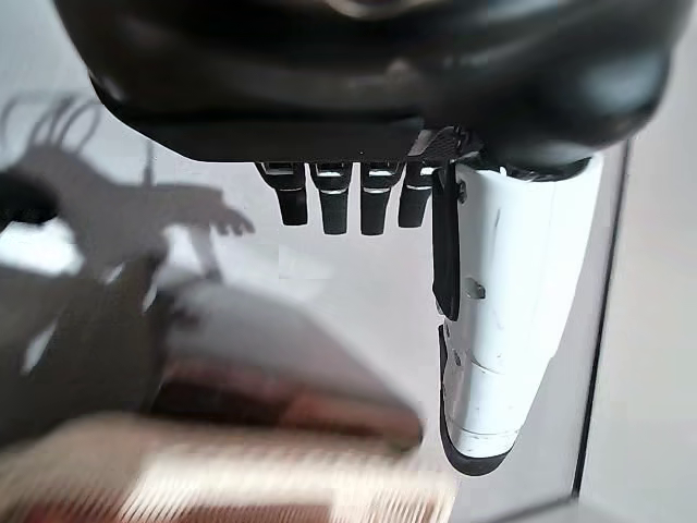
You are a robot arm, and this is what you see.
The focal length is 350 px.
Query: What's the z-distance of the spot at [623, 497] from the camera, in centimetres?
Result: About 96.4 cm
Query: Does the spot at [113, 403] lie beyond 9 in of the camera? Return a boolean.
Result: True
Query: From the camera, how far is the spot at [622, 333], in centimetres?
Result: About 103.3 cm
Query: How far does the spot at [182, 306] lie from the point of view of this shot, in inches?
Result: About 18.8 in
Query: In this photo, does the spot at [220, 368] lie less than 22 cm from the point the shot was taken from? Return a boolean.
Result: False
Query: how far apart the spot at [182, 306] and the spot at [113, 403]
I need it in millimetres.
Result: About 138 mm
